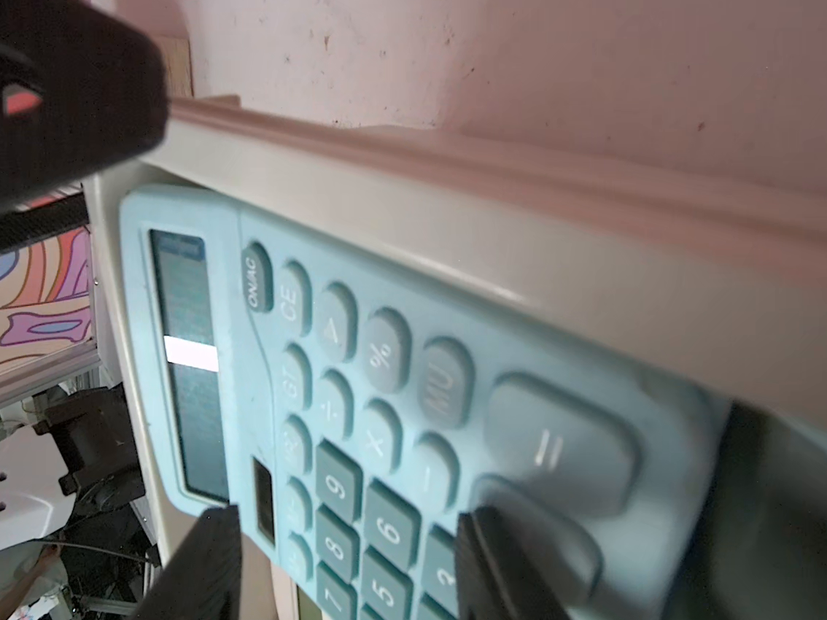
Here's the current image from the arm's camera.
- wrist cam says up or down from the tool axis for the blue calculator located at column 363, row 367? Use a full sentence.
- Seen from the hand camera, aiming at the blue calculator located at column 363, row 367 calls for a shift up.
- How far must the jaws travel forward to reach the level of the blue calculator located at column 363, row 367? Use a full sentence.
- In the gripper's forward direction, the gap from the tips to the blue calculator located at column 363, row 367 measures 21 millimetres.
